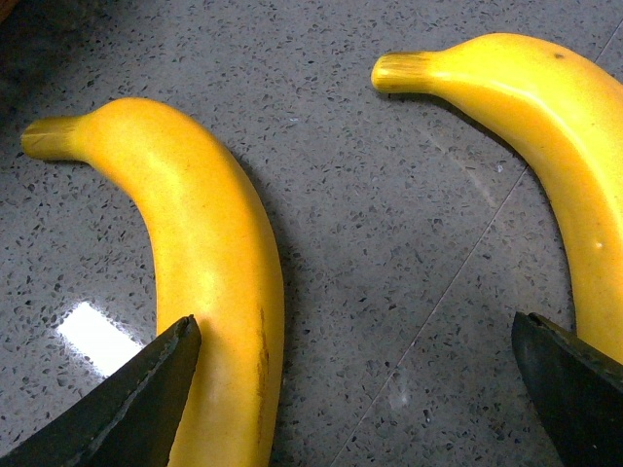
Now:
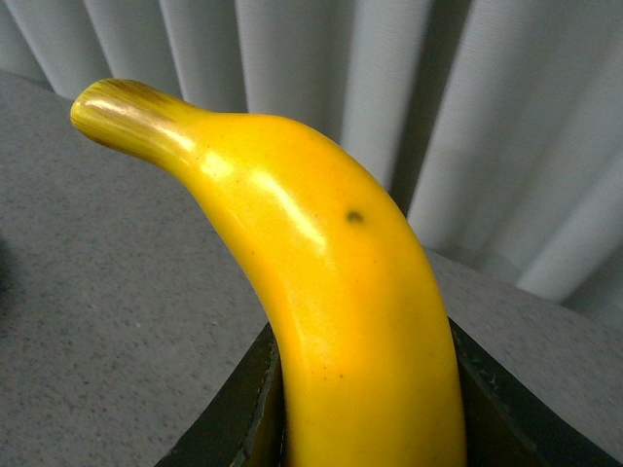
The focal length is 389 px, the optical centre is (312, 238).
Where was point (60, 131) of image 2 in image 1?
out of view
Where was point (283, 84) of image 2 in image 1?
out of view
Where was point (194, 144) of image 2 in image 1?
moved
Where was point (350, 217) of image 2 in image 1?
moved
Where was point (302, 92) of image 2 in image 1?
out of view
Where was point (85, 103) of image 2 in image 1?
moved
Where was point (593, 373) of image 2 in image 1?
out of view
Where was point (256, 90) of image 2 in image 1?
out of view
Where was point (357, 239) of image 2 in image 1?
moved
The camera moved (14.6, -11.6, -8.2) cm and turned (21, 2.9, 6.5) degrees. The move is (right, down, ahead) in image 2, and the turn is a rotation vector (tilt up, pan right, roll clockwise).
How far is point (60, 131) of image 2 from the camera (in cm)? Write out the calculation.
In image 1: out of view, so can't triangulate
Depth by eye ≈ 48.0 cm
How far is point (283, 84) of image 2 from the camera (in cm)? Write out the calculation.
In image 1: out of view, so can't triangulate
Depth by eye ≈ 34.0 cm
